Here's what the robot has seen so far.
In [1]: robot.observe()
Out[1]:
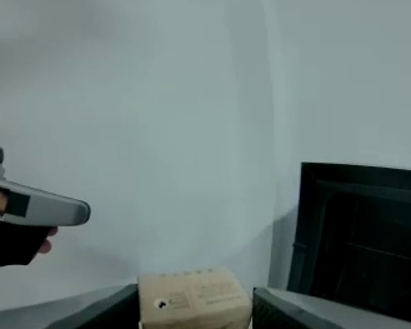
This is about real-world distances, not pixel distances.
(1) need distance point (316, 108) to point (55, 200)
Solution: 62.9cm
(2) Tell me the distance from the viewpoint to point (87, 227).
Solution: 35.1cm
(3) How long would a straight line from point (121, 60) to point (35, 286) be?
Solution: 53.9cm
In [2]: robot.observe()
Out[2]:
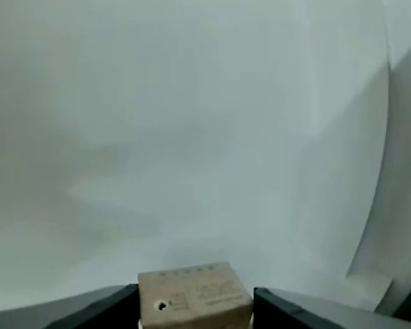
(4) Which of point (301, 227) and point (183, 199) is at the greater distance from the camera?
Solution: point (301, 227)
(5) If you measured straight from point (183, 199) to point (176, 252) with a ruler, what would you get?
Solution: 8.8cm
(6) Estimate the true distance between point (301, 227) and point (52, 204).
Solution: 51.5cm
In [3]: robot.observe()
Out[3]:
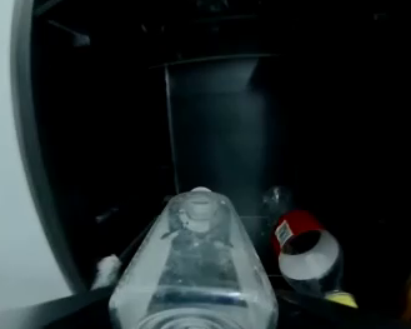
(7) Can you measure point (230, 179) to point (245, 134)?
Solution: 10.4cm
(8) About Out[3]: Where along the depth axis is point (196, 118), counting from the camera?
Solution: 41.9cm
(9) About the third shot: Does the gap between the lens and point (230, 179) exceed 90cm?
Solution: no
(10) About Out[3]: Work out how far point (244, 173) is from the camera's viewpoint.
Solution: 41.8cm
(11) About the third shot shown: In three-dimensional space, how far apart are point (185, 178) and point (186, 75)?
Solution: 23.1cm
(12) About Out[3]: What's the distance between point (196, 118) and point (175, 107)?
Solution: 5.5cm
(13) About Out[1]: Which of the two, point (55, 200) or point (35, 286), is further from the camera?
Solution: point (35, 286)
